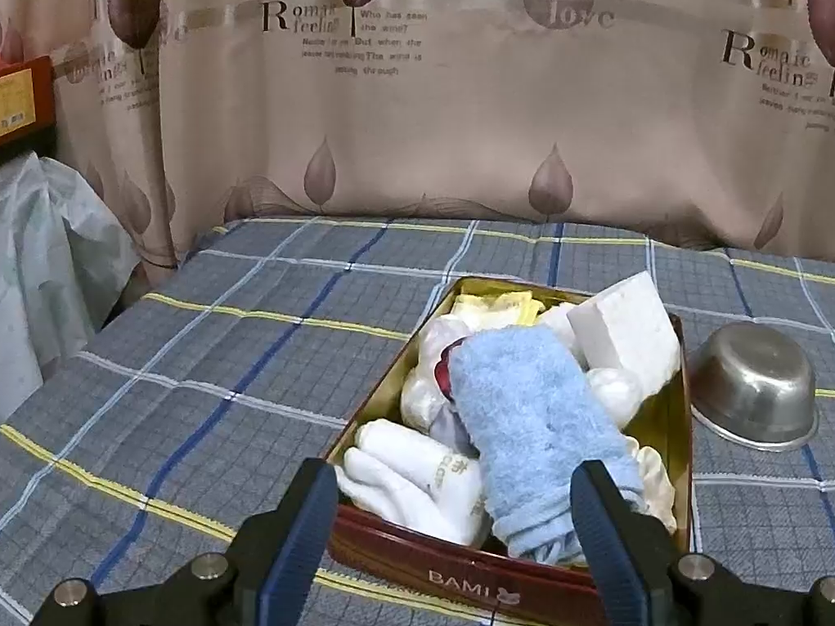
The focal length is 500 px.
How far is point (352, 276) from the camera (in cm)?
49.6
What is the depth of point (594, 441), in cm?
20.8
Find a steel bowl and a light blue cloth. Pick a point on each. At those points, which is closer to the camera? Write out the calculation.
Steel bowl: pixel (748, 378), depth ≈ 30.4 cm
Light blue cloth: pixel (526, 404), depth ≈ 22.5 cm
Compare the depths: 22.5 < 30.4
Closer: light blue cloth
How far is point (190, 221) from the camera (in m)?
0.605
